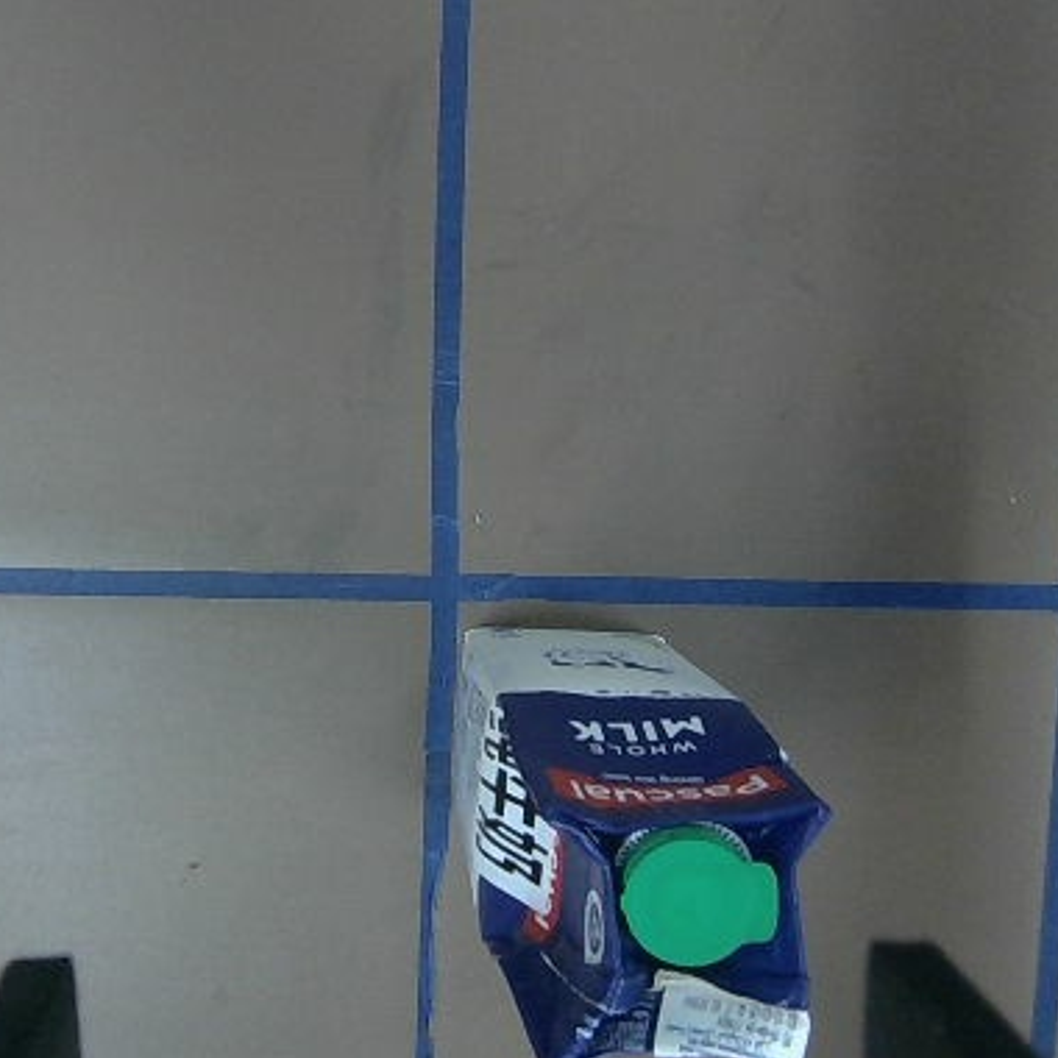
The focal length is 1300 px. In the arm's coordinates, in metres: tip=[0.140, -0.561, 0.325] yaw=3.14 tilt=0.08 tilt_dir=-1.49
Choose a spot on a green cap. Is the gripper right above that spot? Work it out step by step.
Green cap: at (700, 900)
Where the gripper would land: (410, 637)
Gap right in the image ≈ 0.062 m
Gap up in the image ≈ -0.038 m
Image right, in the arm's axes = (cos(yaw), sin(yaw)) = (cos(3.14), sin(3.14)) = (-1.000, 0.002)
Image up, in the arm's axes = (-sin(yaw), cos(yaw)) = (-0.002, -1.000)
Move = gap right * image right + gap up * image up = 0.062 * (-1.000, 0.002) + (-0.038) * (-0.002, -1.000) = (-0.062, 0.038) m
Goal = tip + move = (0.140, -0.561) + (-0.062, 0.038) = (0.078, -0.523) m
Length of the move = sqrt((-0.062)^2 + 0.038^2) = 0.073 m
Lined up (within 0.02 m)? 0.073 >= 0.02, so no
